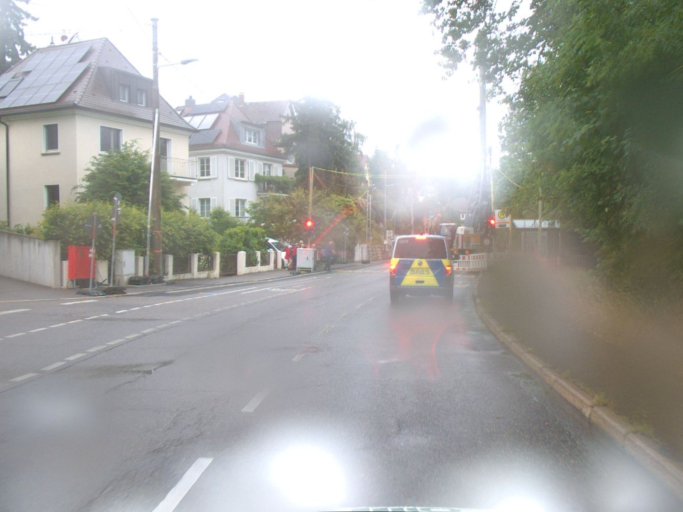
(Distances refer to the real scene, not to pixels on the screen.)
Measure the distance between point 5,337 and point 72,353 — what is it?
7.07ft

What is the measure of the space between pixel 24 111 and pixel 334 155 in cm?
3322

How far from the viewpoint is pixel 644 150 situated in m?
7.75

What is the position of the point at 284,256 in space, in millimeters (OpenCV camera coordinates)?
(-3684, 16, 44981)

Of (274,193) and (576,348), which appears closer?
(576,348)

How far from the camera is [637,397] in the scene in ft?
21.7

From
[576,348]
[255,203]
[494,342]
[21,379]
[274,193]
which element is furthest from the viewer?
[274,193]

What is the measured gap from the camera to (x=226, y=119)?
56.2 metres

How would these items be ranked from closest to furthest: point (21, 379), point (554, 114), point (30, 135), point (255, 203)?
point (21, 379) → point (554, 114) → point (30, 135) → point (255, 203)

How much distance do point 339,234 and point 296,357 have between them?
5092 centimetres

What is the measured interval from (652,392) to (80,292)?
17.1 m

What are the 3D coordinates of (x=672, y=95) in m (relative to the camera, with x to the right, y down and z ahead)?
(3.75, -1.74, 7.66)

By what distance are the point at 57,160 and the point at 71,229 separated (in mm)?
15853

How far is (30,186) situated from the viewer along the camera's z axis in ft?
121

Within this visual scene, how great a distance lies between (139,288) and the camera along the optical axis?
2366 centimetres

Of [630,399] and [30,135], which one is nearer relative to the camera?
[630,399]

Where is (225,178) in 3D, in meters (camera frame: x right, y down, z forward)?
(-8.88, -5.71, 53.39)

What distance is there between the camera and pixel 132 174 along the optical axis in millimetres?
32189

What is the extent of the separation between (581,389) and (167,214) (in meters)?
23.7

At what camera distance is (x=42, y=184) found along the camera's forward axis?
36.9 metres

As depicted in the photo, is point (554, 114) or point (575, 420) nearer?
point (575, 420)

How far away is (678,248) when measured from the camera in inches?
492

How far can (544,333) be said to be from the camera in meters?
11.4
